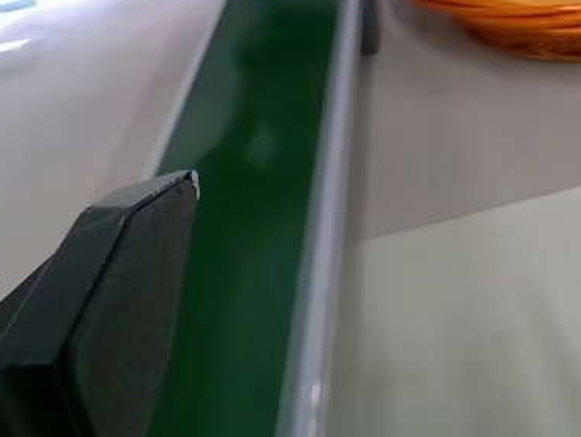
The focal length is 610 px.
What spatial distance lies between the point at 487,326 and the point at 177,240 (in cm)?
20.3

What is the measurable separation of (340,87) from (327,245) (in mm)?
98

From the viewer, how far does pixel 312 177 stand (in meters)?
0.255

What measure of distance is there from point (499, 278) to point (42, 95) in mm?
405

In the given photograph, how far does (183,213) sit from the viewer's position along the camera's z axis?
98 mm

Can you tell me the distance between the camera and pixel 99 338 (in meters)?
0.068

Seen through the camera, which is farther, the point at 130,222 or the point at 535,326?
the point at 535,326

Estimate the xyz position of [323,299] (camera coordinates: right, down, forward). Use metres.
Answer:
(0.012, 0.028, 0.215)

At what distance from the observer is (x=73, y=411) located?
6.5 cm

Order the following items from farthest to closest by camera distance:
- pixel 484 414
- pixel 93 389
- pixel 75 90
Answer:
pixel 75 90 > pixel 484 414 > pixel 93 389

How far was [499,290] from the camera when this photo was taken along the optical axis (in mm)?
276

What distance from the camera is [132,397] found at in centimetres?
7.7

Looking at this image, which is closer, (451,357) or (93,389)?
(93,389)

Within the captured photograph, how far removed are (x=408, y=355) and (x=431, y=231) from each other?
0.071 m

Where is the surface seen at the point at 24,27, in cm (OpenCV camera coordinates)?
(-26.6, -19.3, 62.1)

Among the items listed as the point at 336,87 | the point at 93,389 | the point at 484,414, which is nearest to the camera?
the point at 93,389

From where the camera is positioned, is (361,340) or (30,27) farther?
(30,27)

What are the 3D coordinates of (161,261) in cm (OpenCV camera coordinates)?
(-1.8, 0.6, 8.8)

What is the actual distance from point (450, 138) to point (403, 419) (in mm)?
172

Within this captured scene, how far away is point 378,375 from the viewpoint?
25.9 cm

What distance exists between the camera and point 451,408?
0.243 m

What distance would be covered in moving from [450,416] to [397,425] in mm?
21

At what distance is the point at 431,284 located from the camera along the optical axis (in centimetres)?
28.7
